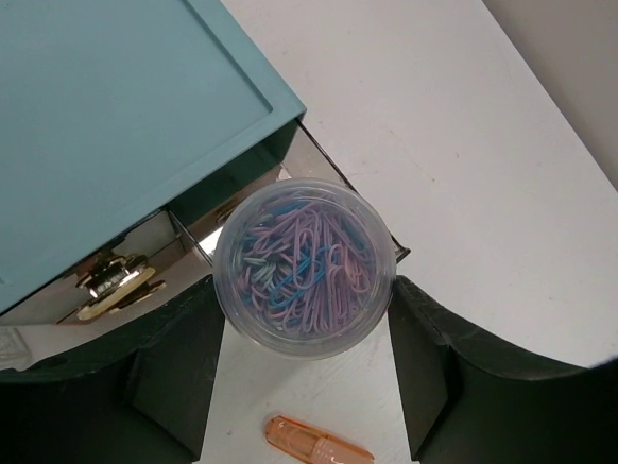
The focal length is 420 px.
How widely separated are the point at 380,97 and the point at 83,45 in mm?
263

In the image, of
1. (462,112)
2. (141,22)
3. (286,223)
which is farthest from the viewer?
(462,112)

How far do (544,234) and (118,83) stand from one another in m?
0.38

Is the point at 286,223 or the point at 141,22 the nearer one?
the point at 286,223

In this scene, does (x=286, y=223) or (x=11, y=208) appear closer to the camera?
(x=286, y=223)

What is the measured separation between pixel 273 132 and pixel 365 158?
18.6cm

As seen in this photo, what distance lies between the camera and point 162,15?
198mm

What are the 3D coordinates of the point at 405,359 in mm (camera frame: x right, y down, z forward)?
(28, 37, 118)

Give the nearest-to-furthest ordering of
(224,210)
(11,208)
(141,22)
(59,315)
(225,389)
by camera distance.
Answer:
(11,208)
(141,22)
(59,315)
(224,210)
(225,389)

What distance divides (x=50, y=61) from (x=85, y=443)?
17.8 centimetres

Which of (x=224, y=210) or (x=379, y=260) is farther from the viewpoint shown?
(x=224, y=210)

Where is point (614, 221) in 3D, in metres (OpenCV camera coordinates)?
(0.315, -0.011, 0.414)

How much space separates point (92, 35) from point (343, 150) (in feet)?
0.72

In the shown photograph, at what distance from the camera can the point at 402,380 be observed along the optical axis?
121 mm

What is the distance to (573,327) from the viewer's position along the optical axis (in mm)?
378

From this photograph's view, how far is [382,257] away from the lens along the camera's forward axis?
0.14 metres

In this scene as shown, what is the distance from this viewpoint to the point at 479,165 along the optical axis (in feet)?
1.29

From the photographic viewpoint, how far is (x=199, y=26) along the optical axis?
0.660 feet

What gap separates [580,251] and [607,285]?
0.04 meters

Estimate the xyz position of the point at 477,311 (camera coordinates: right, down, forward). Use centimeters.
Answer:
(14.9, 7.0, 36.1)

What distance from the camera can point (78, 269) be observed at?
174 mm

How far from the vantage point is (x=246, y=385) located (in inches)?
12.16

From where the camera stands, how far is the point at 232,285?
13.3cm
